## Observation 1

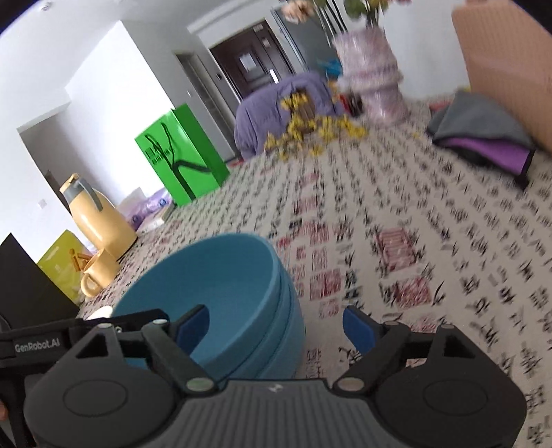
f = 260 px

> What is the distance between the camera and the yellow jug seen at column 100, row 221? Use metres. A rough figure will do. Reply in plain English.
About 0.66 m.
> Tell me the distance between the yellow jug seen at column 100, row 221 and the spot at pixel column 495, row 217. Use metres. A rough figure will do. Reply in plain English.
Estimated: 0.92 m.
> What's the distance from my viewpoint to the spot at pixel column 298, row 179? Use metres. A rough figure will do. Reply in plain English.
Depth: 0.50 m.
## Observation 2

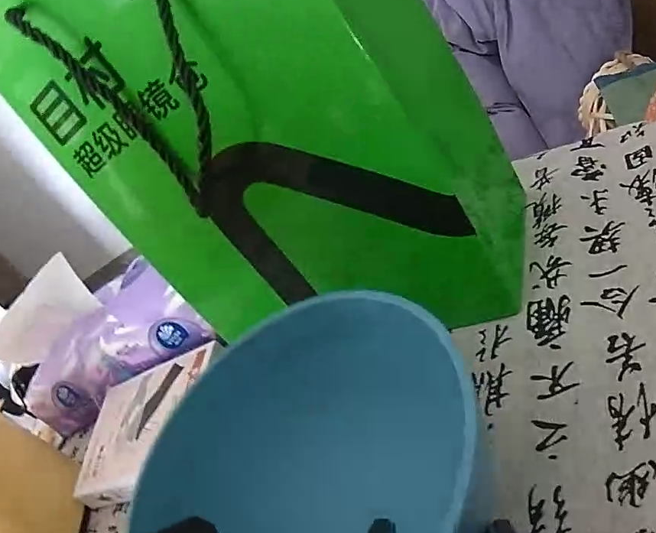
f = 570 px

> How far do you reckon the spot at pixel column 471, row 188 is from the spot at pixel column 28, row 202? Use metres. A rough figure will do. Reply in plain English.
About 3.88 m.
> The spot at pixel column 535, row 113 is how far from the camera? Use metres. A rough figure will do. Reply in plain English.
The depth is 0.82 m.
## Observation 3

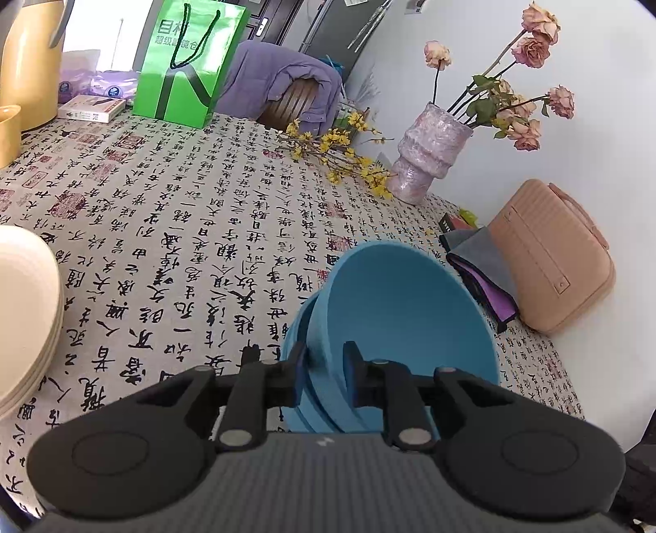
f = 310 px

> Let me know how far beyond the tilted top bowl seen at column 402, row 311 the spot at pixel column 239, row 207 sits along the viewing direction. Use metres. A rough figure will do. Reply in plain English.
Looks like 0.20 m.
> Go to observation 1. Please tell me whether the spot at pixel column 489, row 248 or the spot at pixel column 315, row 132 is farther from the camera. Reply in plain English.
The spot at pixel column 315, row 132 is the farther one.
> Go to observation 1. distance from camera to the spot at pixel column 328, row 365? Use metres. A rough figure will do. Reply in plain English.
I'd say 0.20 m.
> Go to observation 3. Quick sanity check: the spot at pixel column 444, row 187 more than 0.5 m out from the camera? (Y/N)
Y
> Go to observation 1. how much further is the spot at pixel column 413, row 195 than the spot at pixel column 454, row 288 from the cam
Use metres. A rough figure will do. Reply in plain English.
I'd say 0.12 m.
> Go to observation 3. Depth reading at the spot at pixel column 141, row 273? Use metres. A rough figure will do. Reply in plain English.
It's roughly 0.27 m from the lens.
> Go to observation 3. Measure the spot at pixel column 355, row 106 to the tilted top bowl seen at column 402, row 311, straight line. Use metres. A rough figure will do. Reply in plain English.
Roughly 2.52 m.
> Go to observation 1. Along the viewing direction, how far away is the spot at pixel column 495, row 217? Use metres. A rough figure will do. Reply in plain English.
0.21 m from the camera.
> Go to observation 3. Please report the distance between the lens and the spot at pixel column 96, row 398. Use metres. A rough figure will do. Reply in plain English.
0.17 m or so.
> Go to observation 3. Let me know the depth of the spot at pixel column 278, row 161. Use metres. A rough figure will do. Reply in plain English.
0.59 m or so.
